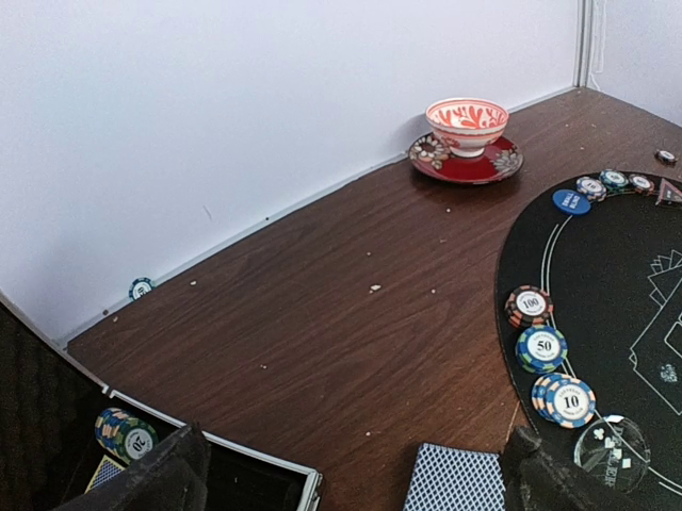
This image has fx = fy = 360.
Question: Checking: how far is the lone chip located at (141, 287) from my camera right now, in cm? Round it. Tell me briefly.
Answer: 42cm, roughly.

Question: Is the camera more than 10cm away from point (229, 423)?
Answer: yes

Question: Which of point (52, 371) and point (142, 372) is at the front, depth-wise? Tell me briefly.
Answer: Point (52, 371), I think.

